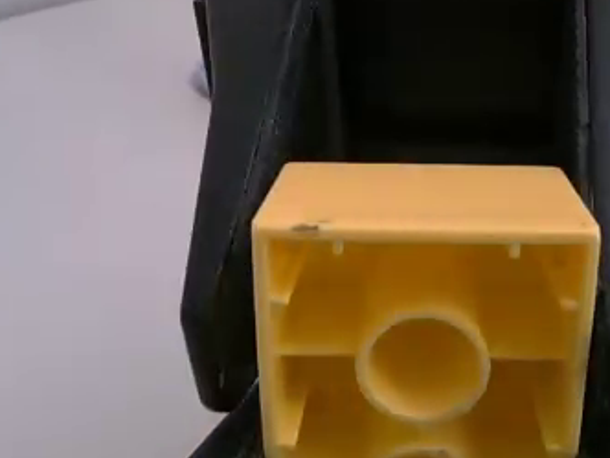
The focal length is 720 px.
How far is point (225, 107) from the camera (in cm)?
9.1
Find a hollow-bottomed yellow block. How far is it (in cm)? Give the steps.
Pixel: (425, 291)
Edges: (261, 377), (583, 377)
Apparent size = 583 - 261 = 322 px
Real size ≈ 3.1 cm
Depth = focal length * real size / apparent size = 720 * 3.1 / 322 = 6.9 cm
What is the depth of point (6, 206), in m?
0.44
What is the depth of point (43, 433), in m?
0.33
